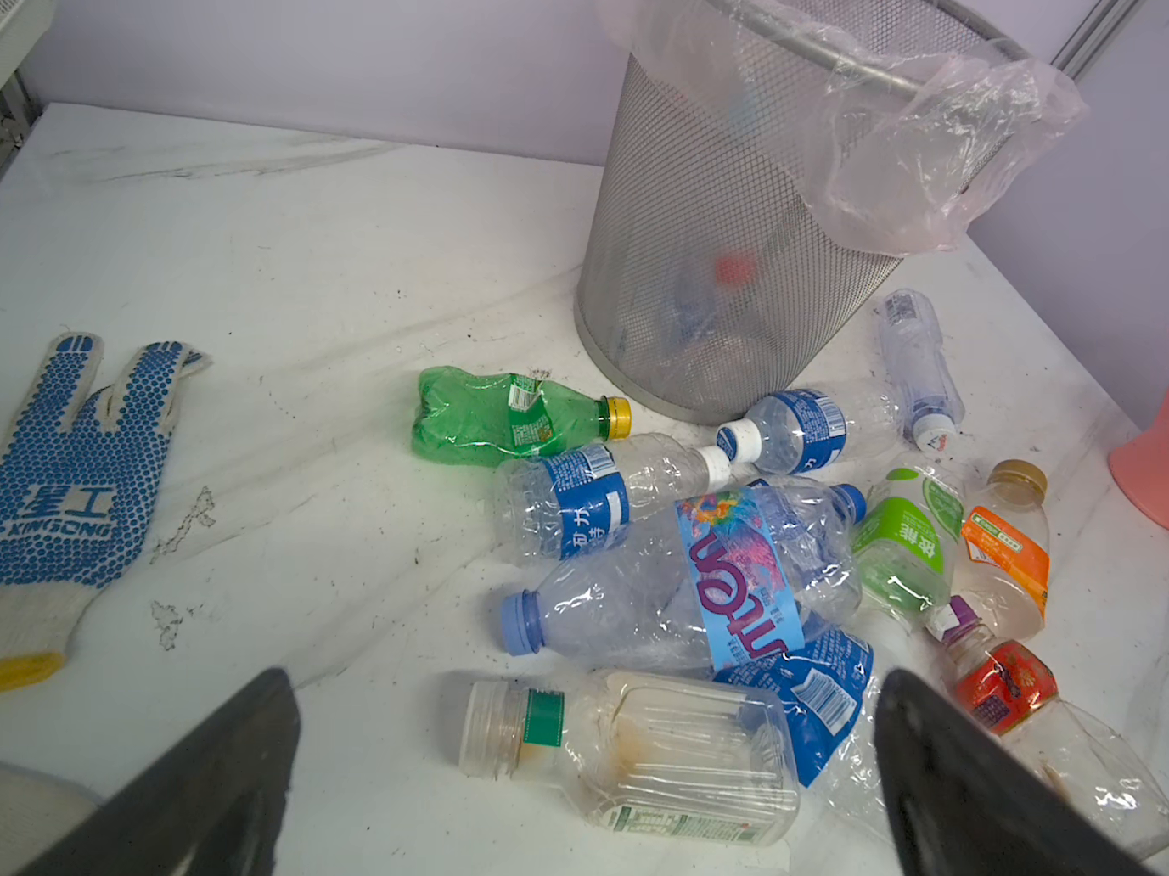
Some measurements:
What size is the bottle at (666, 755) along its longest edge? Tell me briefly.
It's 0.167 m long.
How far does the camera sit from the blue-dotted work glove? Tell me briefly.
0.306 m, roughly.
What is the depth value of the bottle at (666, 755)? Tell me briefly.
Its depth is about 0.281 m.
